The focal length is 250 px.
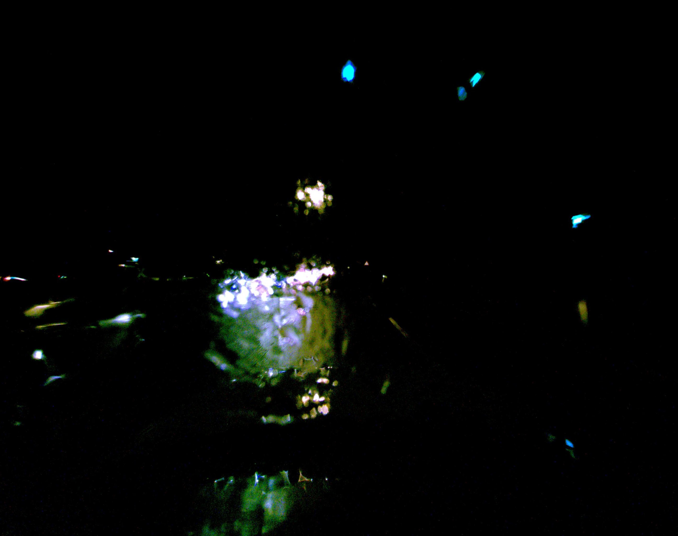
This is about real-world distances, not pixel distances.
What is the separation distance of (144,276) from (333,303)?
531 inches

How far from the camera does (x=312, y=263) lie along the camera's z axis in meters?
25.5

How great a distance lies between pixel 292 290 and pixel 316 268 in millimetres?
6387

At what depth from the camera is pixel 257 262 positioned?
56.9 ft

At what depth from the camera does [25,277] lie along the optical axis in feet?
109

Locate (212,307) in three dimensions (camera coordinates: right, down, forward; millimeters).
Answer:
(-6034, 1868, 11627)

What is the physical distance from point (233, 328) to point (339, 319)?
3.15 metres

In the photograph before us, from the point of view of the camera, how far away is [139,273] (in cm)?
1651

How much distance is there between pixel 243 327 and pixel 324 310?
3.57 meters

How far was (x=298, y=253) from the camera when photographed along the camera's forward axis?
25312mm

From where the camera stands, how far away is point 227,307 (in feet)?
37.7

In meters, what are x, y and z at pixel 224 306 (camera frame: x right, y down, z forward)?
(-5.65, 1.86, 12.05)

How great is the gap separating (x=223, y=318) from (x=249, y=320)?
3.86 feet

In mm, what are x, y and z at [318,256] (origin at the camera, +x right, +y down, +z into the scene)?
(-2534, -945, 25578)

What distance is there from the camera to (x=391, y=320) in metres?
7.90

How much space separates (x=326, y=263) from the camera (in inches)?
1004

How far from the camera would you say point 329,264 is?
84.6 feet
